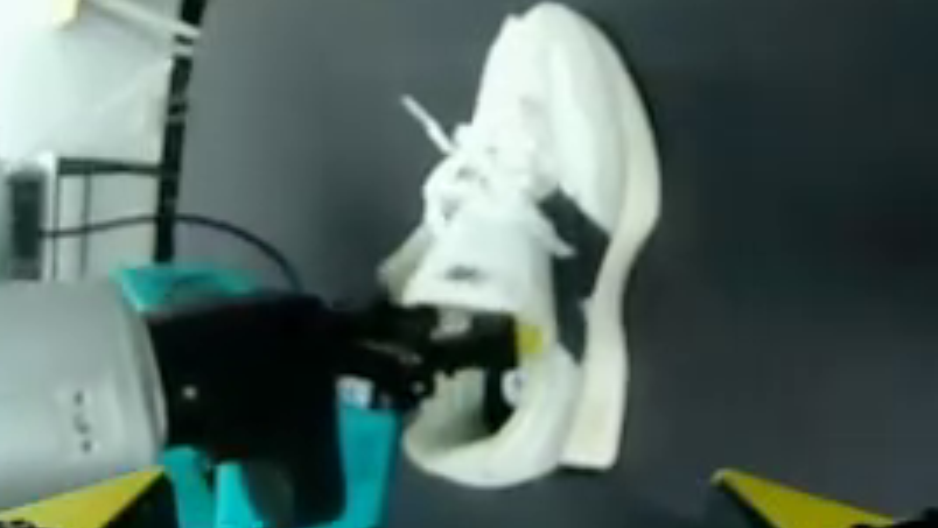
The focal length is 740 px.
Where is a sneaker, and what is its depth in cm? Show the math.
Position in the image: (540, 201)
Opposite edges: (484, 483), (556, 6)
Size in pixels = √((556 - 484)² + (483 - 6)²) = 482 px
True size ≈ 27.7 cm
Depth = focal length × true size / size in pixels = 740 × 27.7 / 482 = 42.5 cm
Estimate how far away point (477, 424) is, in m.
0.425
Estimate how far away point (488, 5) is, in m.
0.544
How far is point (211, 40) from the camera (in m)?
1.020
